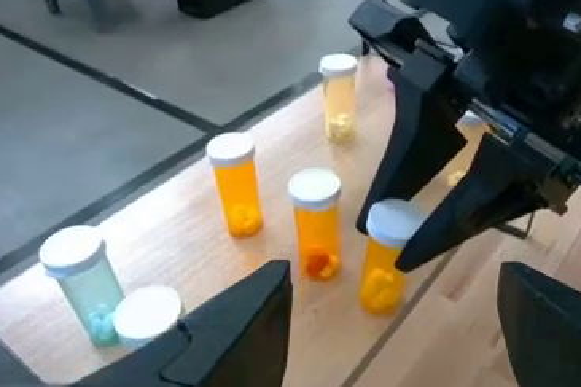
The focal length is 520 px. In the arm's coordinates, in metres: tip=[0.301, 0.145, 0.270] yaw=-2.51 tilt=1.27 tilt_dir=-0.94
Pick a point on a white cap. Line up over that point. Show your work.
White cap: at (395, 220)
Going straight down, the gripper lands: below the image
Gap right in the image ≈ 0.006 m
Gap up in the image ≈ 0.111 m
Image right, in the arm's axes = (cos(yaw), sin(yaw)) = (cos(-2.51), sin(-2.51)) = (-0.807, -0.590)
Image up, in the arm's axes = (-sin(yaw), cos(yaw)) = (0.590, -0.807)
Move = gap right × image right + gap up × image up = 0.006 × (-0.807, -0.590) + 0.111 × (0.590, -0.807) = (0.061, -0.093) m
New position = tip + move = (0.301, 0.145) + (0.061, -0.093) = (0.362, 0.052) m
Distance to move = √(0.061² + (-0.093)²) = 0.111 m
Lined up before moving (within 0.02 m)? 0.111 ≥ 0.02, so no
